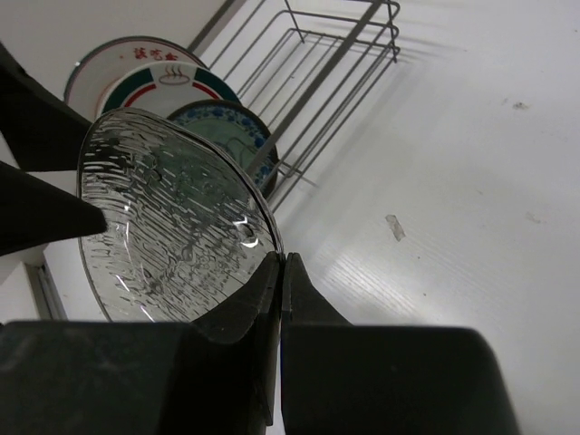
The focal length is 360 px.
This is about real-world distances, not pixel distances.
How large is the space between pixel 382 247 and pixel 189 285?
0.22m

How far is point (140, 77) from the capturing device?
0.39 meters

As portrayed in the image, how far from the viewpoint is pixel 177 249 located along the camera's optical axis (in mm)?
176

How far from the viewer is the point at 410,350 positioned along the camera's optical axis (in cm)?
3.2

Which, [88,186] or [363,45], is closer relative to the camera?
[88,186]

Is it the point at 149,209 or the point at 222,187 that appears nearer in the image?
the point at 222,187

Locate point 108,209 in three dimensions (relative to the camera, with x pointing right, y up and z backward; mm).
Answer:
(-100, 3, -187)

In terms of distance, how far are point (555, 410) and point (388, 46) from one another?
0.40 meters

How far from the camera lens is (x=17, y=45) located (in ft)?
1.74

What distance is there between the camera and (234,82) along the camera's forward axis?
0.59 meters

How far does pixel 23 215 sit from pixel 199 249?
0.294 ft

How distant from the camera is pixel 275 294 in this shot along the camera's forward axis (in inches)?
3.92

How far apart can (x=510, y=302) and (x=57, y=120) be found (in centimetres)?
34.7

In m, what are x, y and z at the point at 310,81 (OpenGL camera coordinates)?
(0.018, 0.189, -0.501)

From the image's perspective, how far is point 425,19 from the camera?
450mm

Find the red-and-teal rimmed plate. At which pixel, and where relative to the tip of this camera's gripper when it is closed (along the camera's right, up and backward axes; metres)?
[154,72], offset (-0.154, 0.178, -0.246)

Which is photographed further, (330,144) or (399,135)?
(330,144)

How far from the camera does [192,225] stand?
168 mm

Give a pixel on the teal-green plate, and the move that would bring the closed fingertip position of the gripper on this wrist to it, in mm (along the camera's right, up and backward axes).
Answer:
(227, 122), offset (-73, 122, -247)
